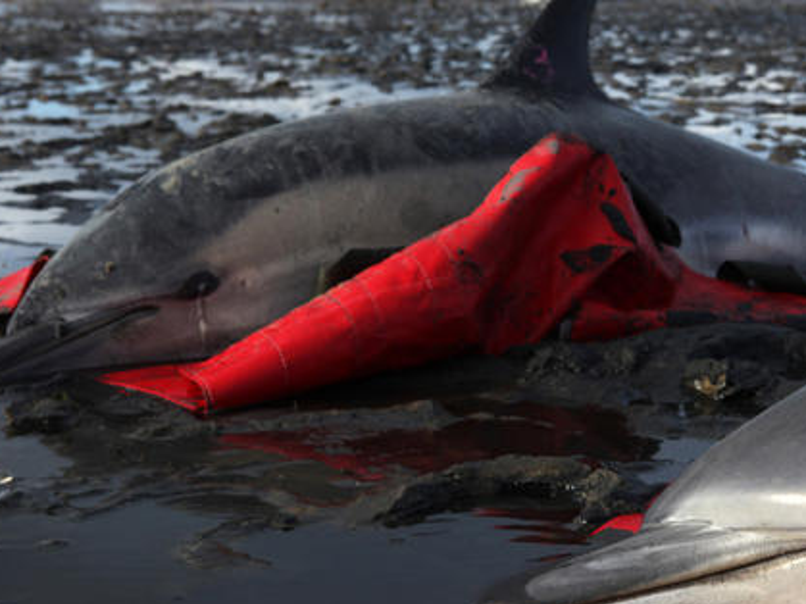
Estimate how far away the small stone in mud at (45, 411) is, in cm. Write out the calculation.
Opposite edges: (5, 415), (77, 413)
True size ≈ 25.8 cm
Size in the image = √((77 − 5)² + (415 − 413)²) = 72 px
Focal length ≈ 1250 px
Depth = focal length × true size ÷ size in the image = 1250 × 25.8 ÷ 72 = 447.9 cm
